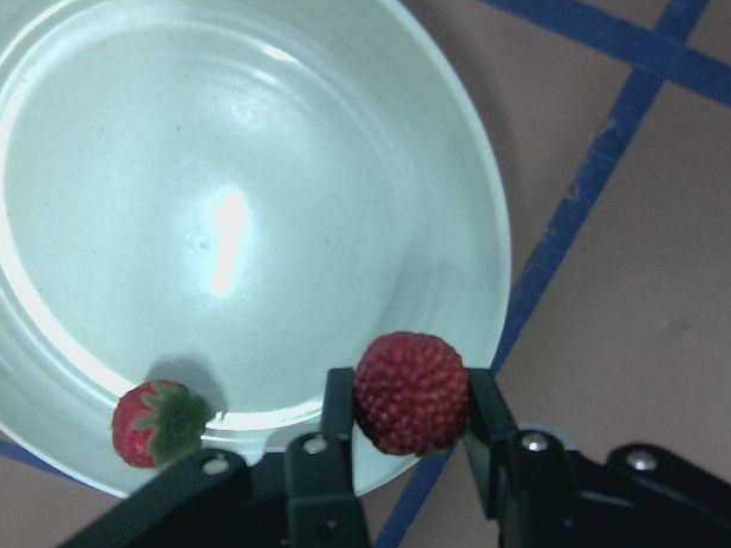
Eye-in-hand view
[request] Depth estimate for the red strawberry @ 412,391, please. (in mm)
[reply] 127
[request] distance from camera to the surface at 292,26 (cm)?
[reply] 15.0
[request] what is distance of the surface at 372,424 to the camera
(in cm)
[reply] 12.8
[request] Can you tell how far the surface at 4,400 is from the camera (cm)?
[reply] 20.1
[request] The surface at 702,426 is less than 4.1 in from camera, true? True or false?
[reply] False
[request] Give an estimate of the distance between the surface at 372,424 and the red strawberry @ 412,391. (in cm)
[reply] 1.2
